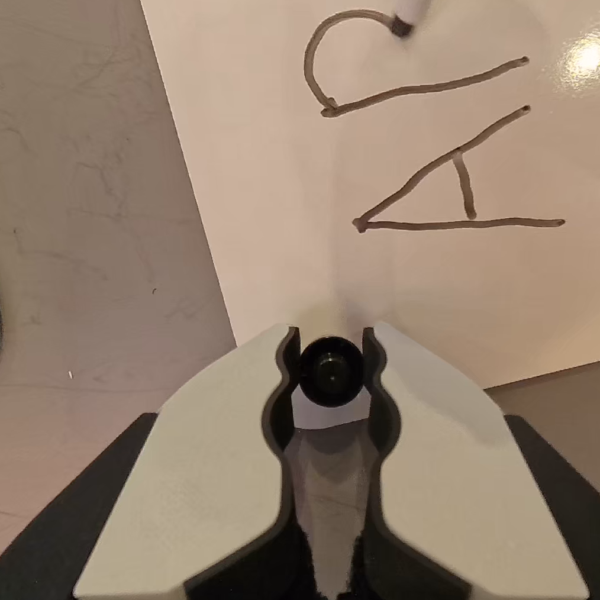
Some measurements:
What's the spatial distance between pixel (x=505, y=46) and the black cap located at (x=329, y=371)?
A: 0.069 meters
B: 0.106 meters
B: 0.106 meters
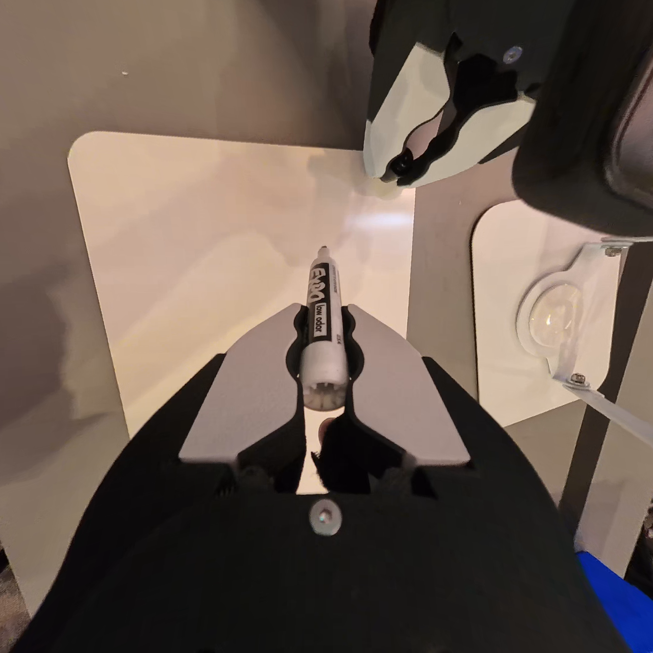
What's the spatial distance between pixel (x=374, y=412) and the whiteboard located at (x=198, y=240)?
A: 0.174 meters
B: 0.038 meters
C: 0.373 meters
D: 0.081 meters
A: 0.174 meters
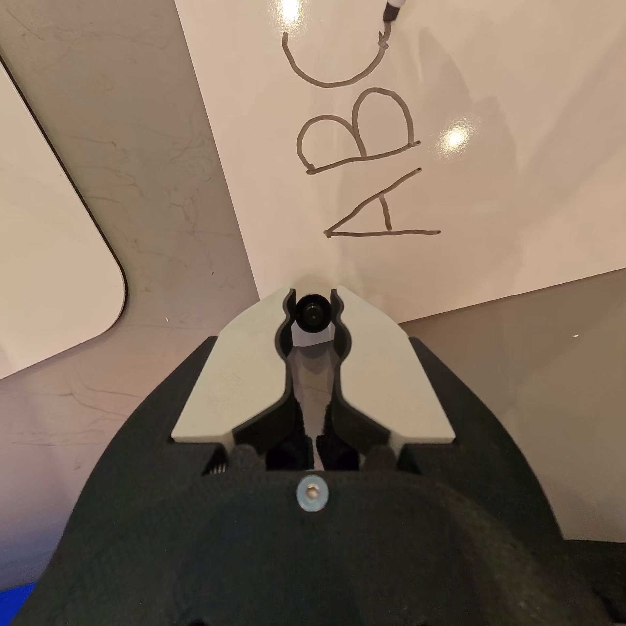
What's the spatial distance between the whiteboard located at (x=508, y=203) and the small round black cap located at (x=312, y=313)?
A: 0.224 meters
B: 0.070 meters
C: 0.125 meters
C: 0.125 meters
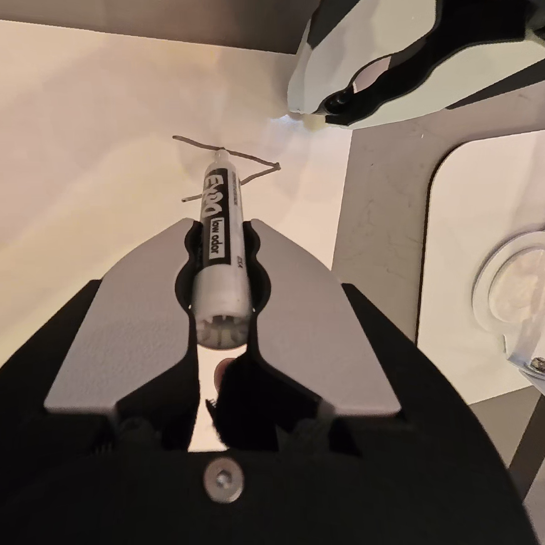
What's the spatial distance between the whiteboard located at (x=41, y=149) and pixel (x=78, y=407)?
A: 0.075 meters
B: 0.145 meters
B: 0.145 meters
